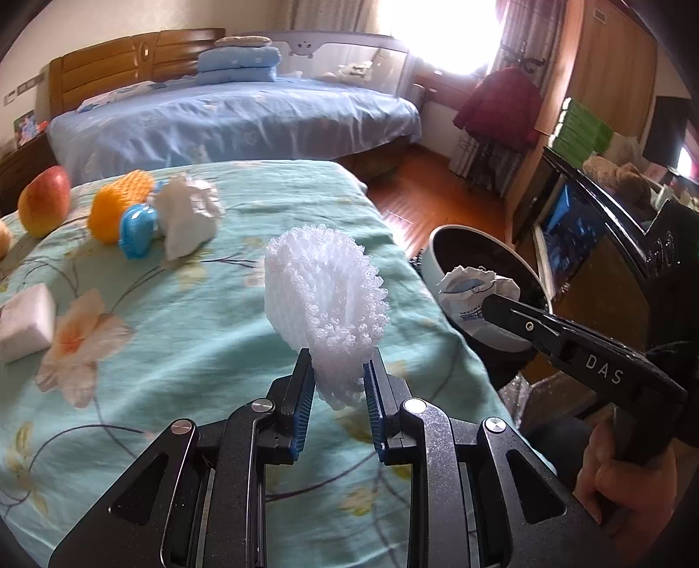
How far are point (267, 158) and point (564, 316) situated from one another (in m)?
0.797

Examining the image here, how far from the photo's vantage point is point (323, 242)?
12.0 centimetres

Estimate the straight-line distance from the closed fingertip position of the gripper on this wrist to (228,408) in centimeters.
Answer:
6.8

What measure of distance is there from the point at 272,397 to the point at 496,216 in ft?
6.566

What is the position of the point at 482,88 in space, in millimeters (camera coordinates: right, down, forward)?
(1101, -1493, 1394)

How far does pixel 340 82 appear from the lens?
5.095 ft

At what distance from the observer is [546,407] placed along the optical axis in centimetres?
39.9

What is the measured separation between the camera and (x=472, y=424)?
71 mm

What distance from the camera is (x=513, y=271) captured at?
1.180ft

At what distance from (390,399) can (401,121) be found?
1516 mm

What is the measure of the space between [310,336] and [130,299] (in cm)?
16.3

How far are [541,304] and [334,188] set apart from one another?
0.326 m

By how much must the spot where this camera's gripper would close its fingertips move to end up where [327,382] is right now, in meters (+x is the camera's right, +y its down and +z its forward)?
(-0.003, 0.003, -0.028)

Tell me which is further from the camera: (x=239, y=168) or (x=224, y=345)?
(x=239, y=168)

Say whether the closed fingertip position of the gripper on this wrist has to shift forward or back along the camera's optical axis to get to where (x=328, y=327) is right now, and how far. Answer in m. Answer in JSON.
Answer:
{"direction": "back", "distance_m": 0.031}

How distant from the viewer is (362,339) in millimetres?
104

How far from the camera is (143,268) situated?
7.37 inches

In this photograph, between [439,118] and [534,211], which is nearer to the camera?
[534,211]

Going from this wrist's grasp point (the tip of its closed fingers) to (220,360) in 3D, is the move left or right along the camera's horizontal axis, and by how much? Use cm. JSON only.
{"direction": "left", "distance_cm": 7.0}

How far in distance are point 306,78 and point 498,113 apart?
150.9 centimetres

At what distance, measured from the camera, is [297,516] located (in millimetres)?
97

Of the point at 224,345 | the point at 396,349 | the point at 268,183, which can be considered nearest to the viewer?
the point at 224,345

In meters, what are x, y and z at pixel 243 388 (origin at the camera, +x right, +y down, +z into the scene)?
(-0.053, 0.058, 0.141)

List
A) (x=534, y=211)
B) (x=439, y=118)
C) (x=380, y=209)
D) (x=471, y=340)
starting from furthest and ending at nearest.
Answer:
(x=439, y=118) > (x=380, y=209) > (x=534, y=211) > (x=471, y=340)

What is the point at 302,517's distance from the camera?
0.097m

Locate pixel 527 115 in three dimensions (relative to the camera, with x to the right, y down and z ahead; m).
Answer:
(1.325, -1.193, 1.224)

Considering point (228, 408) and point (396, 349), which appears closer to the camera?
point (228, 408)
